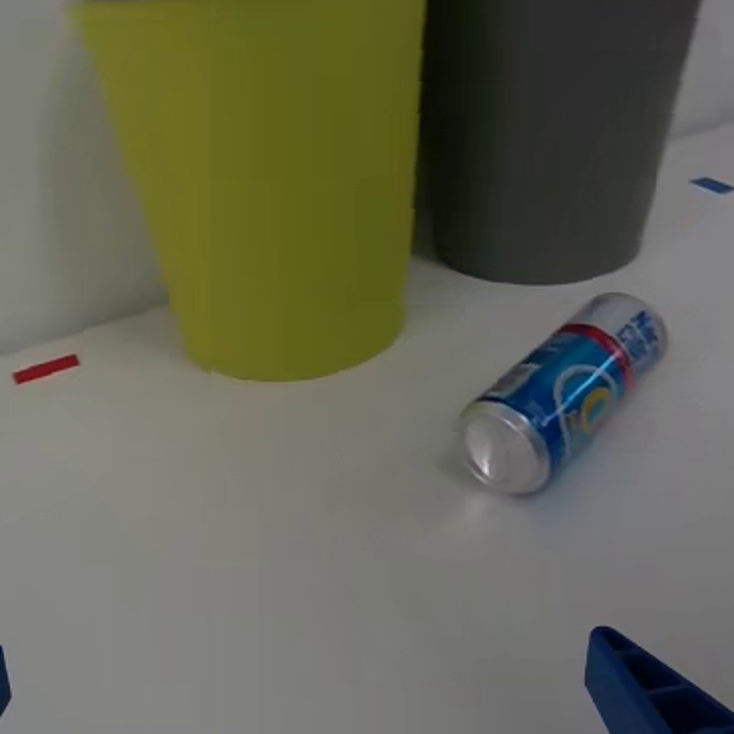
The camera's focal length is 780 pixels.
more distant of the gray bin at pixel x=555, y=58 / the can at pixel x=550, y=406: the gray bin
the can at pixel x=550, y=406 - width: 51 mm
